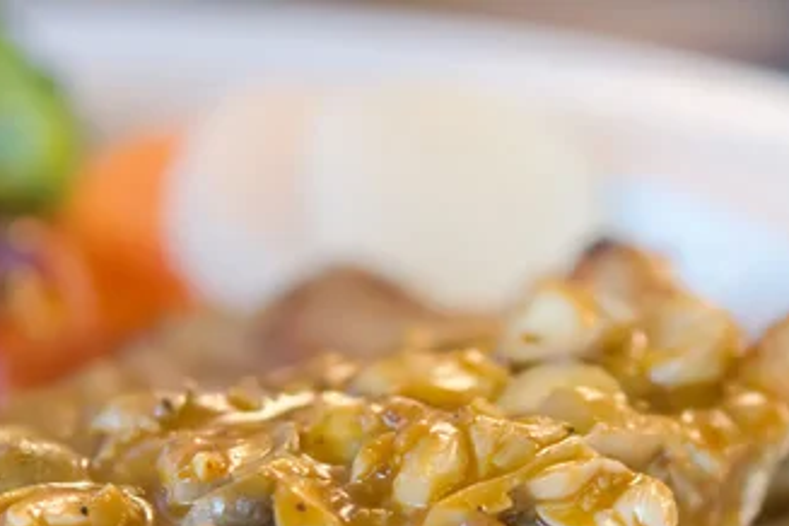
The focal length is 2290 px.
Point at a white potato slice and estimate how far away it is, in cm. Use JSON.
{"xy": [449, 191], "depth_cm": 33.4}
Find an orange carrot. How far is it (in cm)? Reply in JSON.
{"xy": [126, 230], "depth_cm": 35.4}
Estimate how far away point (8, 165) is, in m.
0.35
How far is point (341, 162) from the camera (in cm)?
33.6
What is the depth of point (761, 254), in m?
0.32
